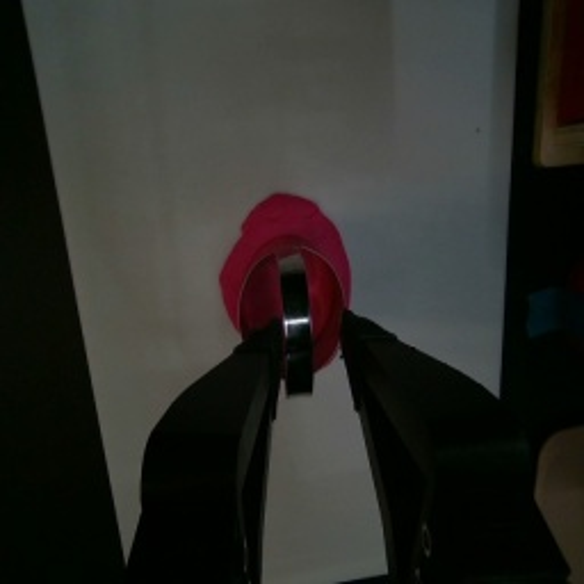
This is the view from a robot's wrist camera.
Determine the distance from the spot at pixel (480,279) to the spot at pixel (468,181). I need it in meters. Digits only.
0.049
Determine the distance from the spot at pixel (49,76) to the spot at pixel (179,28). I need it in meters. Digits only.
0.072
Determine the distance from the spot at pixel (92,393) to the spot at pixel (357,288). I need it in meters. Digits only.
0.175
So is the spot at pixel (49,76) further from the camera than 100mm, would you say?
yes
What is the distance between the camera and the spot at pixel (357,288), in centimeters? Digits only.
22.6
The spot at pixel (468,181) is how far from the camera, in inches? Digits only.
8.7
